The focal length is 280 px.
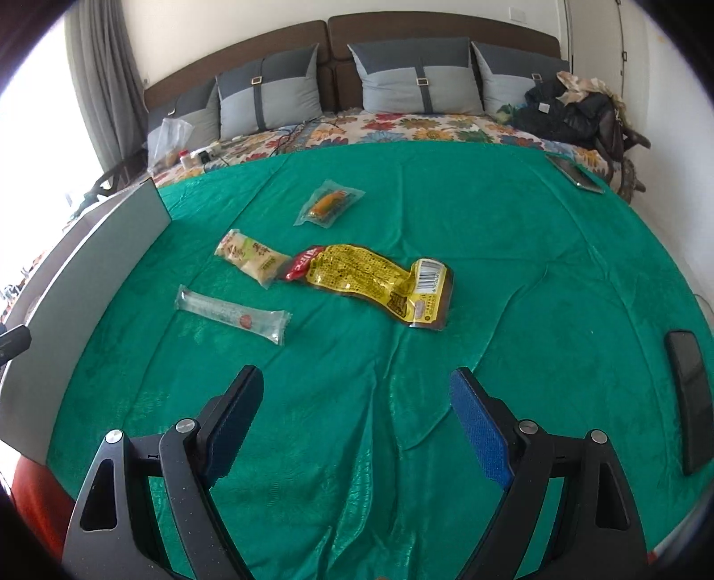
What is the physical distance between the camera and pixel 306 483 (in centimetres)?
14.1

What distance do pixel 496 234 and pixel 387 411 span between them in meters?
0.226

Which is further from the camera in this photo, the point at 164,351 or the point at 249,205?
the point at 249,205

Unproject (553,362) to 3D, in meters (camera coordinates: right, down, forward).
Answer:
(0.154, 0.052, 0.166)

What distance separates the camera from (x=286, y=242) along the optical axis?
311mm

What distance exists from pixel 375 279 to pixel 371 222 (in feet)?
0.359

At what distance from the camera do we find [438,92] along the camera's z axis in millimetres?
933

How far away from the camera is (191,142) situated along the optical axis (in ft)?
3.694

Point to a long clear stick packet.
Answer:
(232,315)

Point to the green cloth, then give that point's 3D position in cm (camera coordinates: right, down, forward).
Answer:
(513,232), at (18.5, -7.3, 27.2)

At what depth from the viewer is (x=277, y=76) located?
967mm

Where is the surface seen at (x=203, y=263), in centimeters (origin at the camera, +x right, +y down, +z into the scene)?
(-19.2, -4.2, 31.4)

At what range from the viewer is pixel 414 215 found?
1.030 feet

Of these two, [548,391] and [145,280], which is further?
[145,280]

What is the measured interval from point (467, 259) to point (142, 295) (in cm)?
40.1

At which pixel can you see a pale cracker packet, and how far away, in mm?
[252,257], 275 mm

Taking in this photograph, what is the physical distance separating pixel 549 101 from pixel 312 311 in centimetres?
135.2

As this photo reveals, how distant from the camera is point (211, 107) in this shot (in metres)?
1.095

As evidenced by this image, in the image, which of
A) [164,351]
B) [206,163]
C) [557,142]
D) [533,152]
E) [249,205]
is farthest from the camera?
[206,163]

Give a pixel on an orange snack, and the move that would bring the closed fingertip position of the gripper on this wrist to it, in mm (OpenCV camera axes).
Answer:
(330, 203), offset (-29, -151, 199)

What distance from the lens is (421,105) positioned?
0.978 meters

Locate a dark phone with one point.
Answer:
(690, 402)
